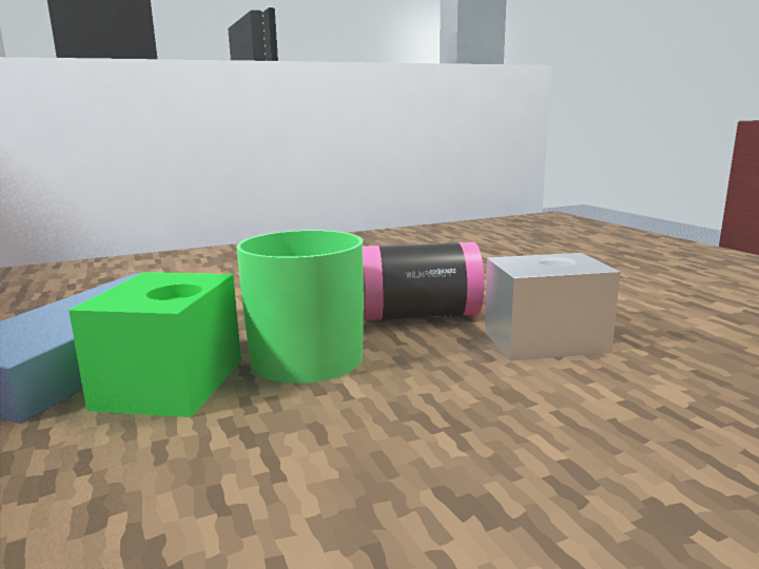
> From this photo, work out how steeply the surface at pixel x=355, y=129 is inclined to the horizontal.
Approx. 90 deg
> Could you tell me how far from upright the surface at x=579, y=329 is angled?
Approx. 0 deg
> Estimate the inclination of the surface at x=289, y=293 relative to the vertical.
Approx. 1 deg
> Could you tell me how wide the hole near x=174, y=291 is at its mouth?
Approx. 1.4 inches
